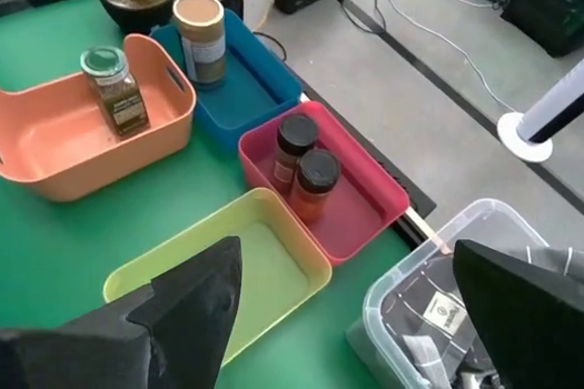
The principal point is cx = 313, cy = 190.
Prompt: Express the jar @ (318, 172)'s location in a fingertip-centered frame whose axes match the camera (x right, y up, z backward). Units: cm.
Response: (-1.0, 3.7, -25.9)

